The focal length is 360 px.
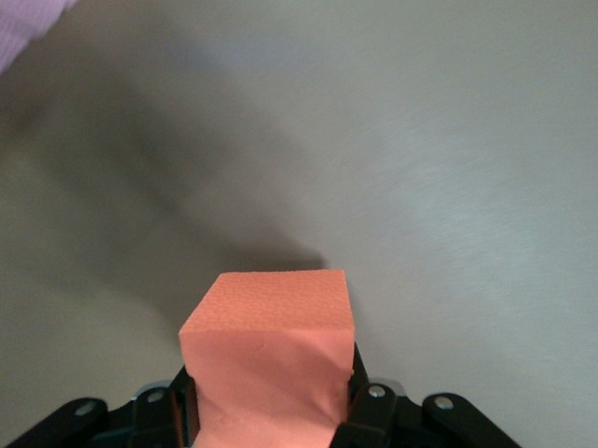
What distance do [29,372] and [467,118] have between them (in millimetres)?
278

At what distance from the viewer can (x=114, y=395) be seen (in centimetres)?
20.8

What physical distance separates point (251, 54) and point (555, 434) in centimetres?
26.7

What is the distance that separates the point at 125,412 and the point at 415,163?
160 millimetres

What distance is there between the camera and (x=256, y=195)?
0.19 m

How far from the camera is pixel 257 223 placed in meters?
0.19

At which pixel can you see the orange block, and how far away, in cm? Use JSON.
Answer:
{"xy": [268, 350], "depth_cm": 12.0}

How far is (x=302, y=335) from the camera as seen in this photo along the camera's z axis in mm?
117

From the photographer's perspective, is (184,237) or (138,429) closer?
(138,429)

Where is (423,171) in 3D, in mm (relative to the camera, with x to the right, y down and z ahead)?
(62, -27, 183)

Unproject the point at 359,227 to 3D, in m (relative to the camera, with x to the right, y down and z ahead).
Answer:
(0.030, 0.001, 0.188)

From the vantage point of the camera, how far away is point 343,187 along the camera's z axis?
0.607 ft

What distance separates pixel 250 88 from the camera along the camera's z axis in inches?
7.01

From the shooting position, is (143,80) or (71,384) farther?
(71,384)

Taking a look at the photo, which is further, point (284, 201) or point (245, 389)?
point (284, 201)

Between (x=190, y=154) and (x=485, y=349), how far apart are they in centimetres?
19.0

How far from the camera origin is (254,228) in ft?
0.62

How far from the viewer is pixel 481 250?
18.9cm
